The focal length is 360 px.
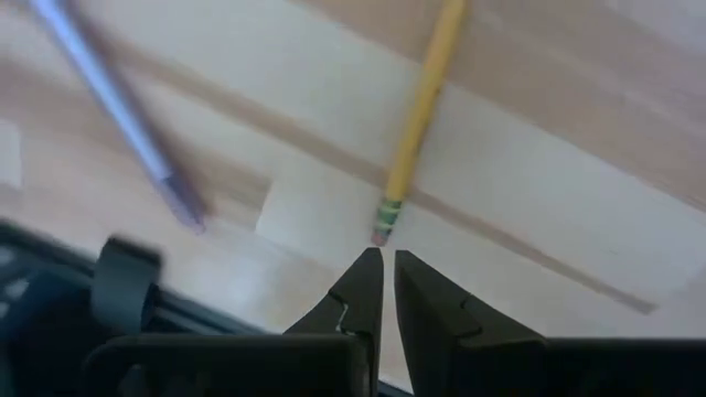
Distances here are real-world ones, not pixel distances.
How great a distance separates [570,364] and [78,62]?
0.522 feet

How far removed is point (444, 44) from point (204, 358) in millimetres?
104

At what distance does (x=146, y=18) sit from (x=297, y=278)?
0.12m

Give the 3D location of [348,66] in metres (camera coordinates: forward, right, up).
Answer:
(0.117, -0.002, 0.044)

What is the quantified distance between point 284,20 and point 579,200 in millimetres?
119

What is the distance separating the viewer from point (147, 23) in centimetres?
11.9

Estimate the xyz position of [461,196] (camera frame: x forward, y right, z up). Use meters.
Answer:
(0.134, 0.040, 0.001)

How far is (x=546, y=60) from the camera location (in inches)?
4.27

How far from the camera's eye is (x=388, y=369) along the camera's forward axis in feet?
0.61

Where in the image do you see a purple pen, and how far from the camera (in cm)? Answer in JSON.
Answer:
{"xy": [111, 105], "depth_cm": 12.9}

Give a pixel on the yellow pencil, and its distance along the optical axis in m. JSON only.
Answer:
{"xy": [421, 116], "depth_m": 0.114}

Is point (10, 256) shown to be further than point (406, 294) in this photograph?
Yes

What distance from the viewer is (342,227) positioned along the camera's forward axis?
0.15 m

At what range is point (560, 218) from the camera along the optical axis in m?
0.13

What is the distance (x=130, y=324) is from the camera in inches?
6.80

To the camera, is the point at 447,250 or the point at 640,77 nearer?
the point at 640,77

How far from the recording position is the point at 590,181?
0.12 m

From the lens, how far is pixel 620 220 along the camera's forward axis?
13.0 centimetres

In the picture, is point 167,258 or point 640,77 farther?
point 167,258
